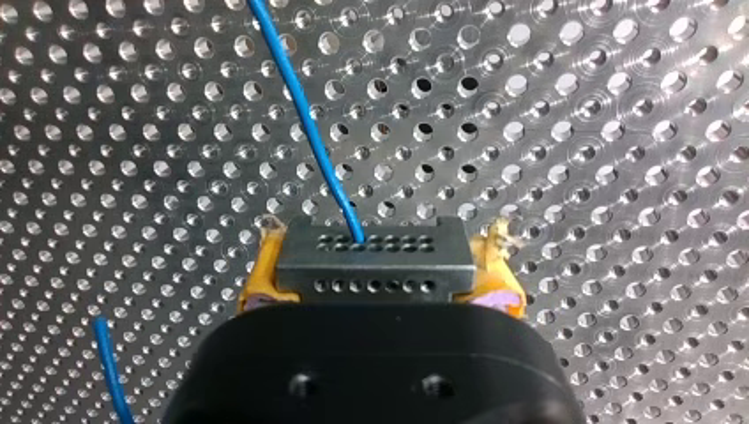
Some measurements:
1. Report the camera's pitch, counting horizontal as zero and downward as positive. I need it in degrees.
59
